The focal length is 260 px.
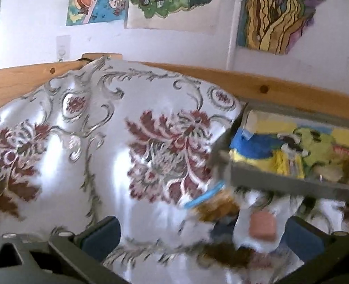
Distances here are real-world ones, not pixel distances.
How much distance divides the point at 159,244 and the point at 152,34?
564 mm

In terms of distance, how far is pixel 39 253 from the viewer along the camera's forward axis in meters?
0.08

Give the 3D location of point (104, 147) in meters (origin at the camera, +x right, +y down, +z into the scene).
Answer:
(-0.094, 0.007, 0.335)

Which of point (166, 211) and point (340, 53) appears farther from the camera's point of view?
point (340, 53)

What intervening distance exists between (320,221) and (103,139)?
31.6 cm

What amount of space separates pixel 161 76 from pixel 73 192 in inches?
10.79

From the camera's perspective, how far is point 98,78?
43.8cm

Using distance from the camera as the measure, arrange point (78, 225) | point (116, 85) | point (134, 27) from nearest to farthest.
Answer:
point (78, 225), point (116, 85), point (134, 27)

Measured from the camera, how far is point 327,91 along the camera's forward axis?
1.625 ft

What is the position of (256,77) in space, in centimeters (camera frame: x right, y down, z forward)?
(18.1, -14.7, 54.5)

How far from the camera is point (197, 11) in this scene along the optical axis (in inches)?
23.82

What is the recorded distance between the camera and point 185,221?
1.102 feet

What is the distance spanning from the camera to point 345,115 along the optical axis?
1.613 feet

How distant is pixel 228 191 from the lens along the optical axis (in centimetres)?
37.6

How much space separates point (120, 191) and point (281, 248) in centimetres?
20.7

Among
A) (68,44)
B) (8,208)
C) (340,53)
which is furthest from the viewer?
(68,44)

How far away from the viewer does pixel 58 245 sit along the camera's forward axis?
84mm

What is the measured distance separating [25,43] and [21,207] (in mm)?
857

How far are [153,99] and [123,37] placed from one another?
364mm

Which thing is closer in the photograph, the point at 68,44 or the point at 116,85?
the point at 116,85

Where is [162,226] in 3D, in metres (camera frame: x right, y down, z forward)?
(-0.017, 0.106, 0.312)

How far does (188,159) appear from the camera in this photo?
1.270 ft

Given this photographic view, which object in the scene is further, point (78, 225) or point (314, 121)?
point (314, 121)
